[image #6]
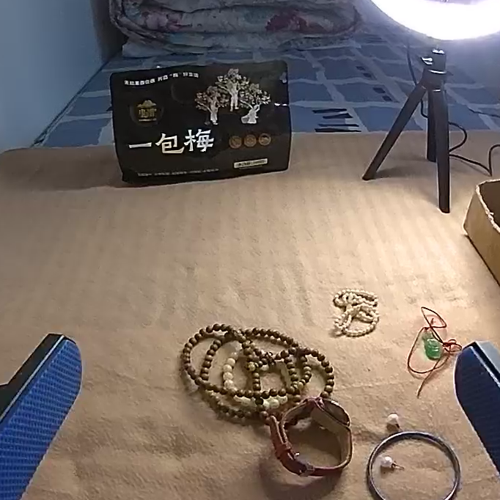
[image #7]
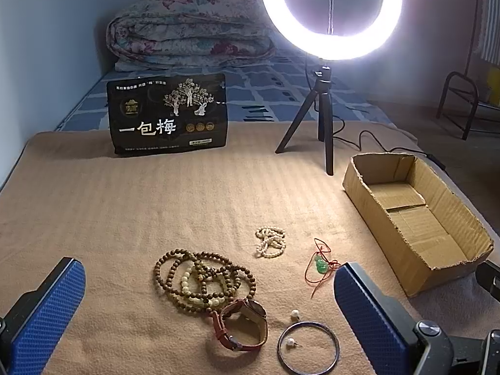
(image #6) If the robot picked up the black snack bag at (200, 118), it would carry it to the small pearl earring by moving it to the right in the frame.
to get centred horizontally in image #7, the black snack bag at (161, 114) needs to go right.
